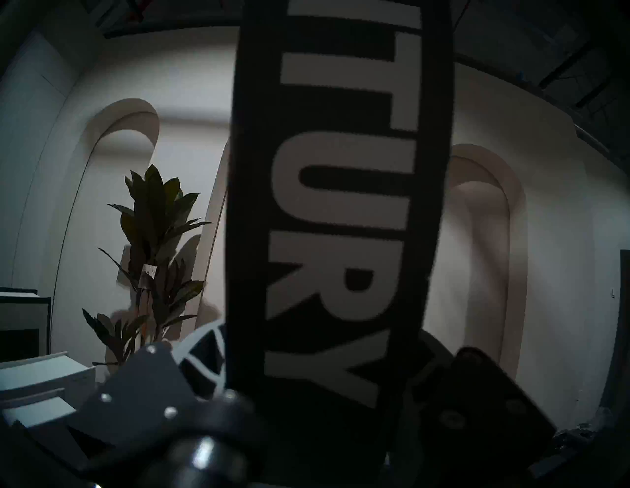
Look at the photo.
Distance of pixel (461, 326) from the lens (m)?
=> It's about 1.499 m away.
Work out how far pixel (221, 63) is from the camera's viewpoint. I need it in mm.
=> Its depth is about 1582 mm.
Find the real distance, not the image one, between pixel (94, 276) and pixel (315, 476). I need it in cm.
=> Somewhere around 212.2 cm.
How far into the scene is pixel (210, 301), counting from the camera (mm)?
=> Roughly 1513 mm from the viewpoint.
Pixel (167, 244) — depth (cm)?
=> Close to 133.7 cm.
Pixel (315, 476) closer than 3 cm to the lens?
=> no
